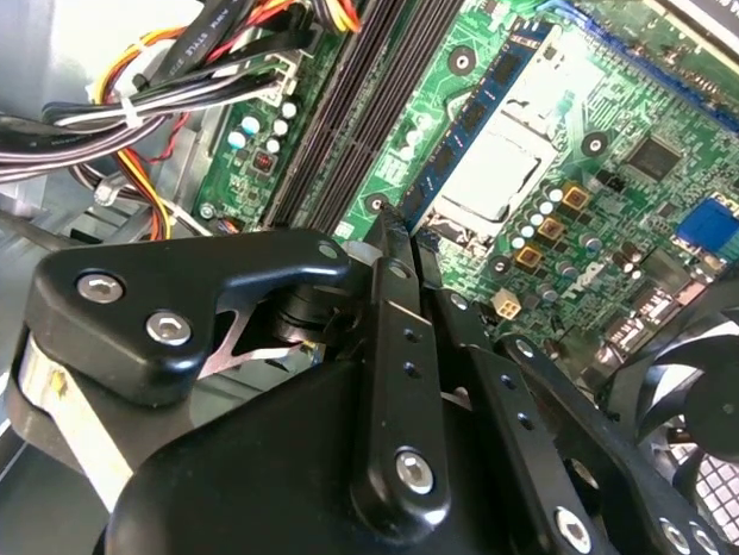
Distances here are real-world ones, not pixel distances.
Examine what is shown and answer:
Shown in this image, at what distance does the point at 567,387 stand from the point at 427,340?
40mm

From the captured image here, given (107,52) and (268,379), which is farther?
(268,379)

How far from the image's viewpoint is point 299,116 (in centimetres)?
20.5

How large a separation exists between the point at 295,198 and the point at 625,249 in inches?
6.77

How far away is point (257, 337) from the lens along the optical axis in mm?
106

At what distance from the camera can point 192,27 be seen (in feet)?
0.46

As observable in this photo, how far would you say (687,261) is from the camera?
0.24m

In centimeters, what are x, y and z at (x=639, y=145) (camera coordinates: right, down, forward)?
(12.5, -6.1, 21.8)

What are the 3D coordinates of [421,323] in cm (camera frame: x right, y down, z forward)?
(1.1, 1.0, 10.1)

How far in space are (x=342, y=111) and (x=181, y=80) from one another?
75mm

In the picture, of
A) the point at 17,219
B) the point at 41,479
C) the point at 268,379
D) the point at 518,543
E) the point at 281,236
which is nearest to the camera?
the point at 518,543

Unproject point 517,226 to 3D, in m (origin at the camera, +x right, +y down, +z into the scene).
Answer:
(0.075, -0.026, 0.240)

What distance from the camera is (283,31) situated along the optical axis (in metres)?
0.17

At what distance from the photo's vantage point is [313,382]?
79mm

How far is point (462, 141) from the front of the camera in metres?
0.17

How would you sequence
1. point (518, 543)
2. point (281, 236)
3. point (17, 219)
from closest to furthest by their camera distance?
point (518, 543) → point (281, 236) → point (17, 219)

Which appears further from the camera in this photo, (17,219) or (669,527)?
(17,219)

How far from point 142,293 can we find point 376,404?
0.134 ft

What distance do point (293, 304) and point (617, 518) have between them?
75 mm

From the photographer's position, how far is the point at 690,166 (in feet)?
0.74

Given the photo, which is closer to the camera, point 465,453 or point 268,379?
point 465,453

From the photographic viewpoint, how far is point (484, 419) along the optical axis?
0.277ft
